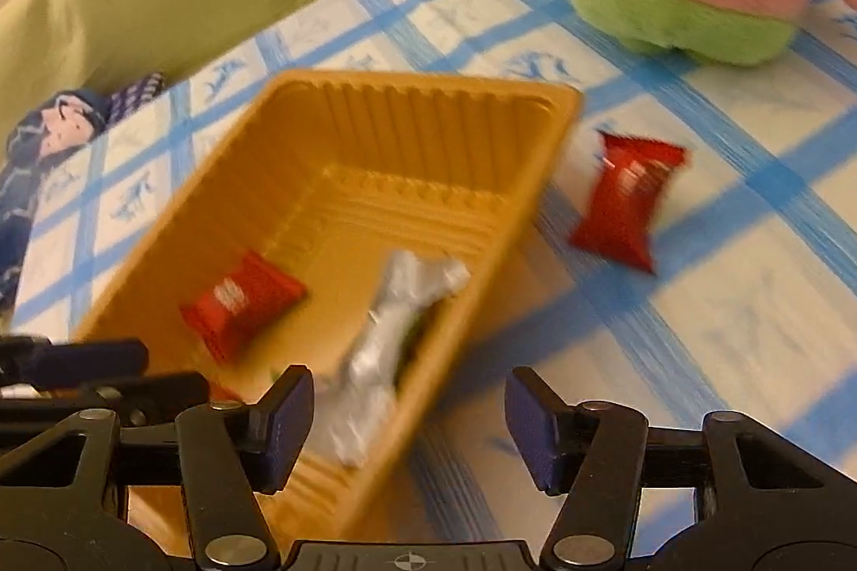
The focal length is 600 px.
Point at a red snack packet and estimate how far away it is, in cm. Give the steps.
Location: (241, 304)
Endpoints: (222, 279), (265, 329)
Size in pixels = √((265 − 222)² + (329 − 279)²) = 66 px
Real size ≈ 3.8 cm
Depth = focal length × real size ÷ size in pixels = 600 × 3.8 ÷ 66 = 34.5 cm
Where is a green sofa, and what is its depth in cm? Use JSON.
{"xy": [94, 7], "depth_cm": 113.8}
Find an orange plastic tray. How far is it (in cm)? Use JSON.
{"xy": [332, 102], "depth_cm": 36.7}
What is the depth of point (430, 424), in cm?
26.5
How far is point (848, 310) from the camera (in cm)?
21.3
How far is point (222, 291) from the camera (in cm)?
32.3
